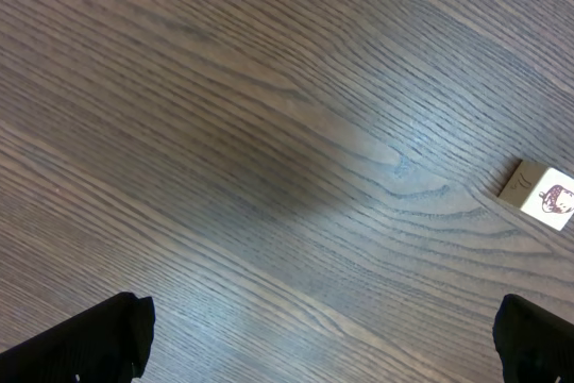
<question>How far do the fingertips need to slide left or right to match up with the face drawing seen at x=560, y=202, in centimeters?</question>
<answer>right 15.1</answer>
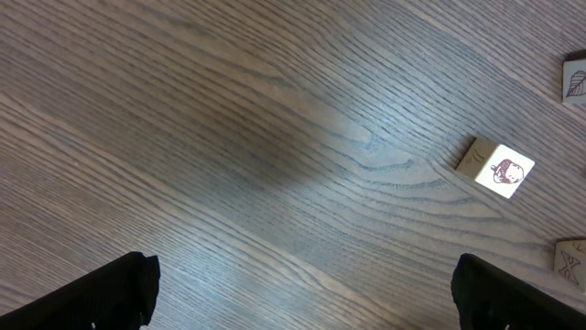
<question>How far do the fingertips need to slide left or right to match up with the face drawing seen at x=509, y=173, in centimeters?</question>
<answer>right 15.1</answer>
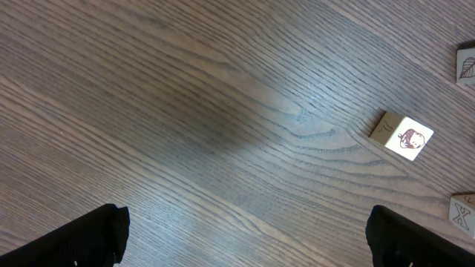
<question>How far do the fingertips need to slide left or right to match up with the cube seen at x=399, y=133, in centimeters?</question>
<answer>right 13.9</answer>
